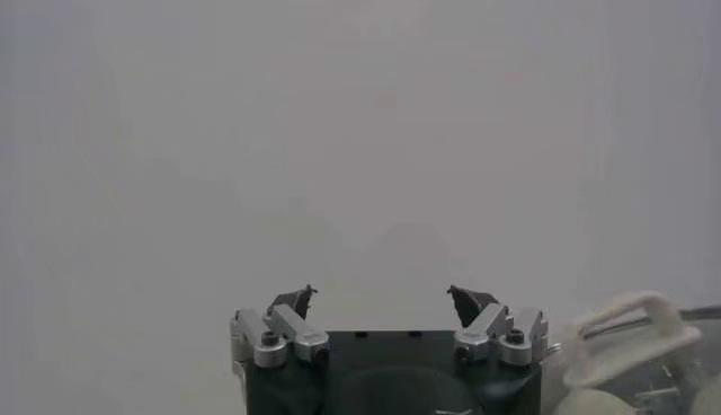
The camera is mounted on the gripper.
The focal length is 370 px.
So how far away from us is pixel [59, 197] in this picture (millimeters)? About 625mm.
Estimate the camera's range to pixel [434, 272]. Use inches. About 24.9in.
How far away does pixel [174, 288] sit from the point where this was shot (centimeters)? About 61.6cm.
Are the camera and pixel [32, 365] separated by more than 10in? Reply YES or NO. YES.
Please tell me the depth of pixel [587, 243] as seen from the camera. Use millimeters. About 654mm.
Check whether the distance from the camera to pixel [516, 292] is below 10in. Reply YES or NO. NO.
